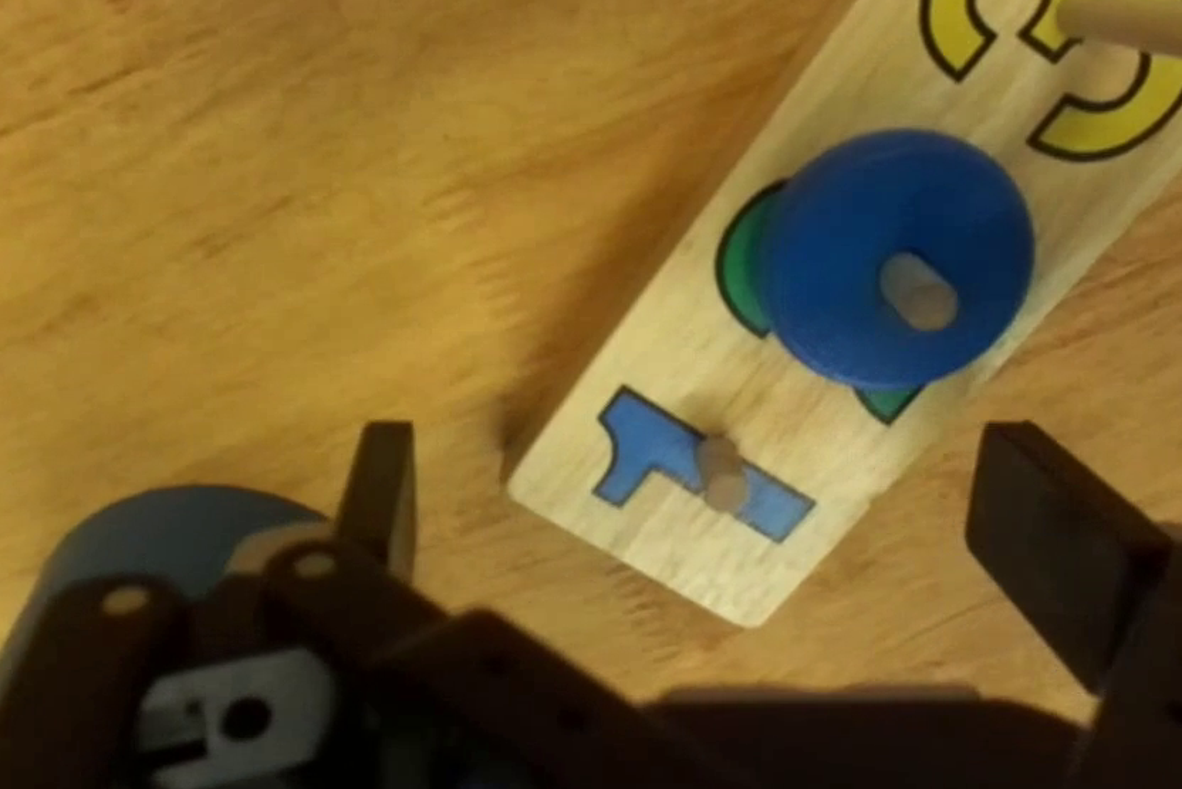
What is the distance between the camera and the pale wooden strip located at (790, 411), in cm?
About 16.9 cm
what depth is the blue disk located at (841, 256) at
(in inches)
About 5.6 in
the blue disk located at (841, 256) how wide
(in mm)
About 37 mm
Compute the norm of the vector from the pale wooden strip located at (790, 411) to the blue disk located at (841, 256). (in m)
About 0.034 m
